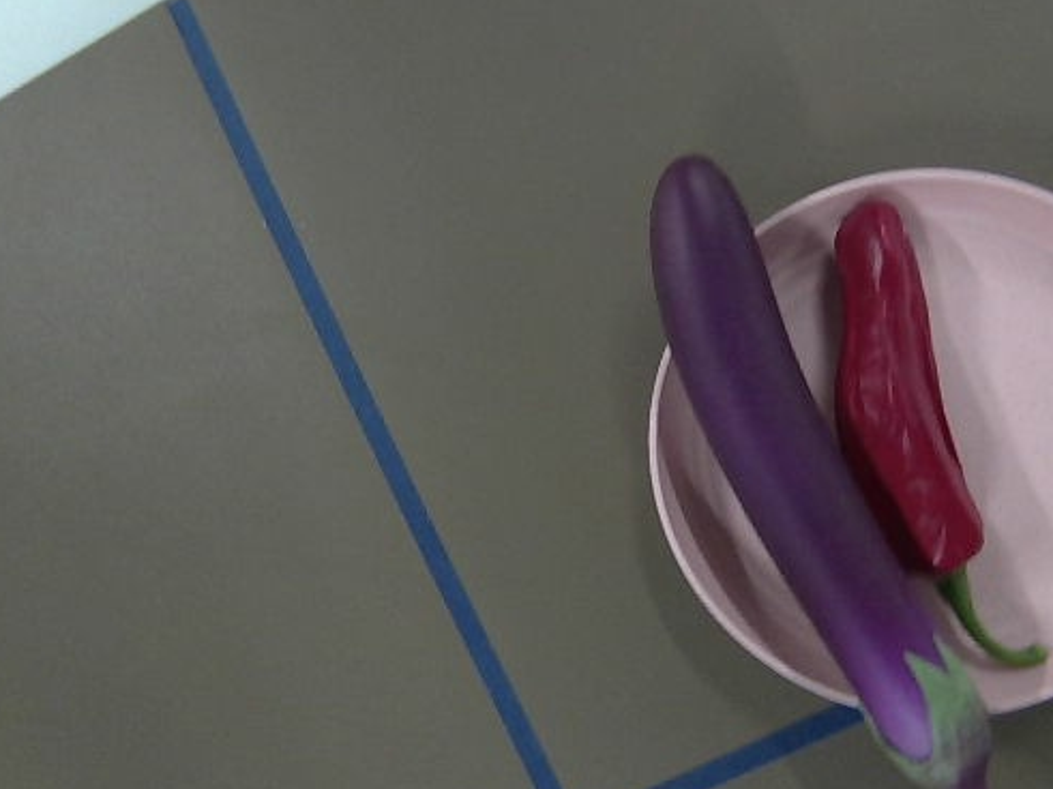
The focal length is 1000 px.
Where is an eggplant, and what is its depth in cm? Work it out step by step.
Location: (775, 447)
Edge pixels: (762, 539), (859, 493)
Size in the image = √((859 - 762)² + (539 - 493)²) = 107 px
True size ≈ 3.9 cm
Depth = focal length × true size / size in the image = 1000 × 3.9 / 107 = 36.4 cm
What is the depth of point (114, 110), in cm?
42.9
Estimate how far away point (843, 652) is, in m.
0.356
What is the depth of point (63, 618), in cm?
42.6
